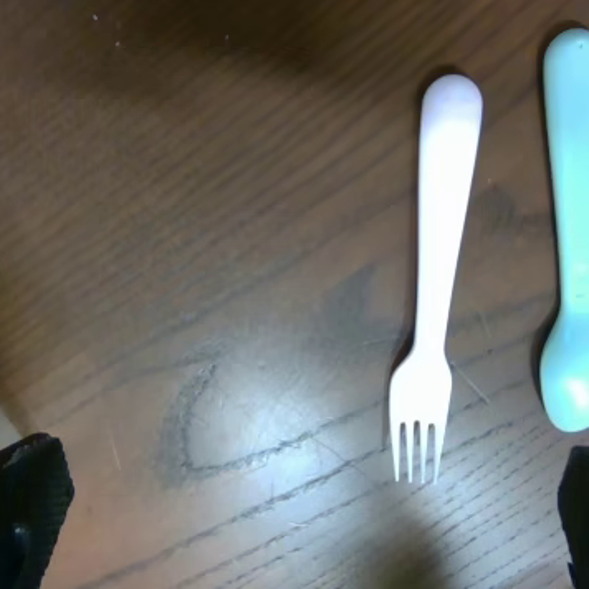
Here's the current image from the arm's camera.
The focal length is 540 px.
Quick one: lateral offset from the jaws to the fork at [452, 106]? 5.1 cm right
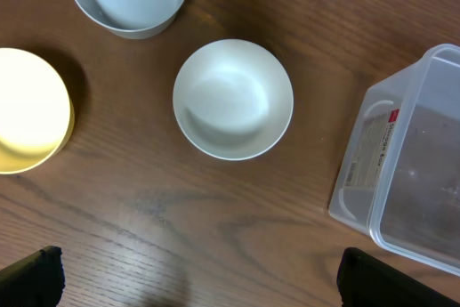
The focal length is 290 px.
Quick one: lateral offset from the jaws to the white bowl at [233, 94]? 4.2 cm right
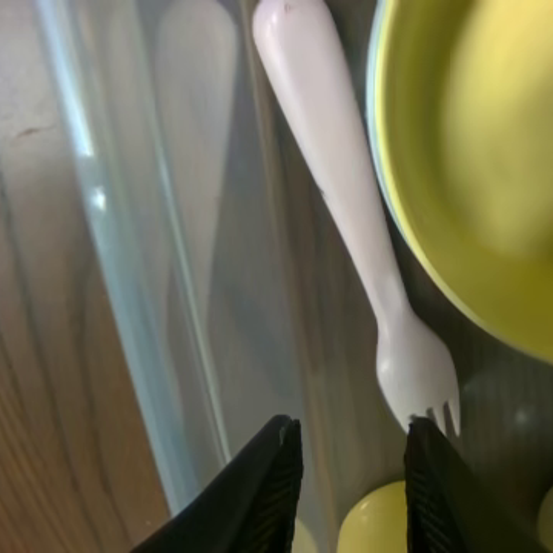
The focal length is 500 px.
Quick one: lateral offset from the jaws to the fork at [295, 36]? 1.5 cm left
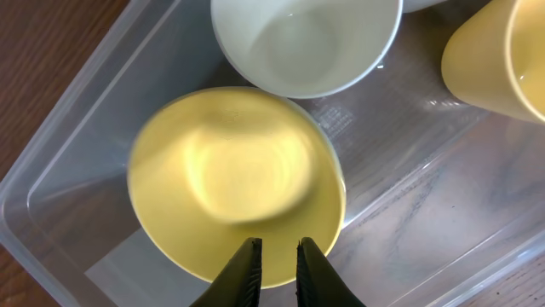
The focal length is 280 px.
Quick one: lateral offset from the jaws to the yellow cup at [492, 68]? 9.6 cm right
